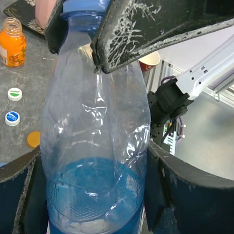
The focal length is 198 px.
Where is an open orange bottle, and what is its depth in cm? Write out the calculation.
Position in the image: (12, 43)
Opposite edges: (12, 17), (12, 66)
Span in the image = 66 − 17 = 49 px
Physical span ≈ 11.8 cm
Distance = focal length × physical span / span in the image = 198 × 11.8 / 49 = 47.7 cm
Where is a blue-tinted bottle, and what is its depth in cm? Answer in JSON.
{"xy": [98, 108], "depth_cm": 8.7}
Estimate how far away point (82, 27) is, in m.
0.09
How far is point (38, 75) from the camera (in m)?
0.54
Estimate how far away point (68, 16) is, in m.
0.09
